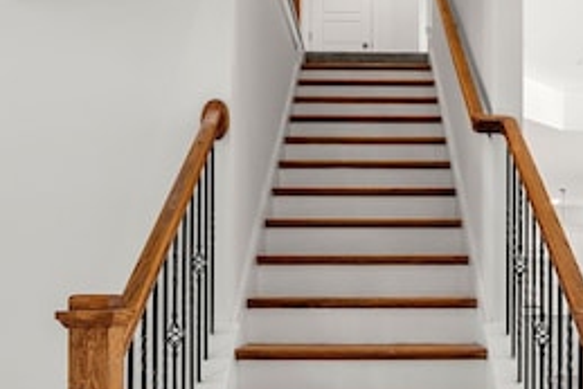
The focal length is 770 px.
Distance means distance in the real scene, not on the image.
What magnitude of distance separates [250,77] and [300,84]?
6.63 ft

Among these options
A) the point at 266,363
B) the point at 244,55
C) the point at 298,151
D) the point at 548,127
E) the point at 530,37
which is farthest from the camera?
the point at 548,127

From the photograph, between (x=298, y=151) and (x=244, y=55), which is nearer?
(x=244, y=55)

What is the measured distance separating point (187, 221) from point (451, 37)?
1718 mm

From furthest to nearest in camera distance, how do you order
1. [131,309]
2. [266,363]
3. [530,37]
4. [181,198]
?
[530,37] → [266,363] → [181,198] → [131,309]

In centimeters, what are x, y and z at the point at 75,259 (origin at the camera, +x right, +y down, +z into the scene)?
(-83, 26, 309)

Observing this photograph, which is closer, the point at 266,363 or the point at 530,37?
the point at 266,363

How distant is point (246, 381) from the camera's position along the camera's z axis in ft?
9.48

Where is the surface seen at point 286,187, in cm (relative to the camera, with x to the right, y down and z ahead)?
(-1, -3, 406)

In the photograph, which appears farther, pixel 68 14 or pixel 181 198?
pixel 68 14

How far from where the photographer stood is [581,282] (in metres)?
1.82

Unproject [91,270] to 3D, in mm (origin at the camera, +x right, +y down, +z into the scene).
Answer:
(-768, 307, 3067)

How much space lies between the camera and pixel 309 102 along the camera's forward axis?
16.8ft

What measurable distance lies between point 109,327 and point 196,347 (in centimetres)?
106

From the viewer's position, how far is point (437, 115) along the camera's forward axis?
4.86 meters

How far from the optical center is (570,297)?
179 cm

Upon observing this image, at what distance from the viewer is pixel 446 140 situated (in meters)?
4.43

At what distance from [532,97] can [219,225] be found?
4.56m

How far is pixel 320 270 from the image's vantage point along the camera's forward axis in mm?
3481

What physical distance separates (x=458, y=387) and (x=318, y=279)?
3.03ft

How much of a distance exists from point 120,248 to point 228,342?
0.57 m

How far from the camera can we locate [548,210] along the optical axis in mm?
2205

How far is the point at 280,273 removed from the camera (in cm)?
350
